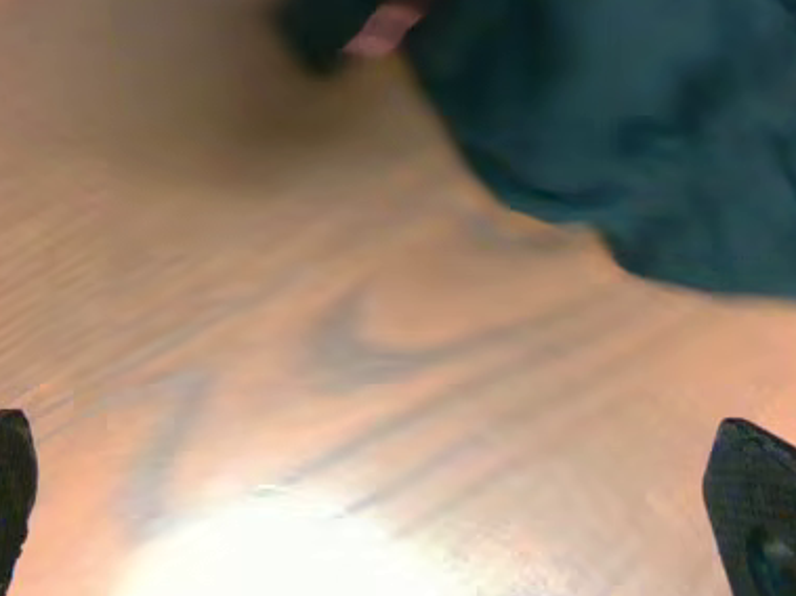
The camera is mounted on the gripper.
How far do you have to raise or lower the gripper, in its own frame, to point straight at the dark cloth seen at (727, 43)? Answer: up by 2.1 cm
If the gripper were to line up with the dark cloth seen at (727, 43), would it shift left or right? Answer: right
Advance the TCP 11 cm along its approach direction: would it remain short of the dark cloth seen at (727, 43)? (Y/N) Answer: Y
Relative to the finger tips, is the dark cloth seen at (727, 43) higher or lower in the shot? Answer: higher
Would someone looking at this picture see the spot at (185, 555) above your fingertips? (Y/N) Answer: N
